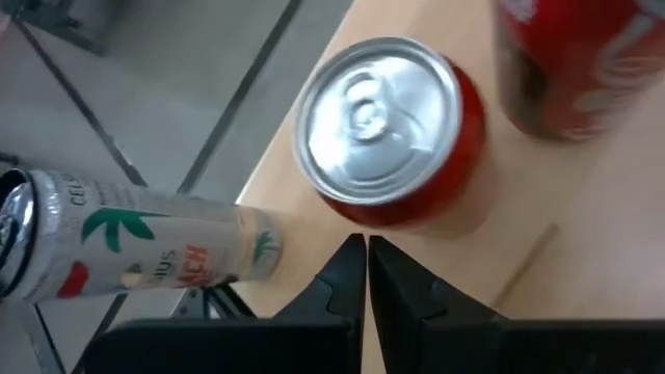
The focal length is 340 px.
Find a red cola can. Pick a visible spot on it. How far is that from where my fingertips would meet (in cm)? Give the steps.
Where the fingertips would meet: pixel (366, 249), depth ≈ 11.0 cm
Red cola can: pixel (391, 139), depth ≈ 13.0 cm
Forward = object depth - fingertip depth = 13.0 - 11.0 = 2.0 cm
Right of the fingertips ≈ 1.1 cm
Down from the fingertips ≈ -3.9 cm
Total distance = √(forward² + right² + down²) = √(2.0² + 1.1² + (-3.9)²) = 4.5 cm
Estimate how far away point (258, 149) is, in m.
1.479
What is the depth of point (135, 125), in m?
1.970
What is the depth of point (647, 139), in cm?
20.1
